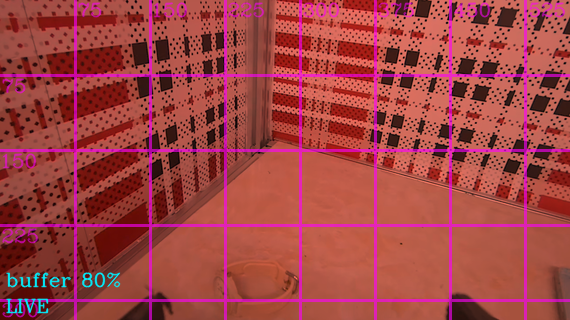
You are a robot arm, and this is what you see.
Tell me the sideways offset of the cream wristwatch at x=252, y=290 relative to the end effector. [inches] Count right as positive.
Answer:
-1.9
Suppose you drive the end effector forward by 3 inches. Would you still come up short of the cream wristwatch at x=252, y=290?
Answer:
yes
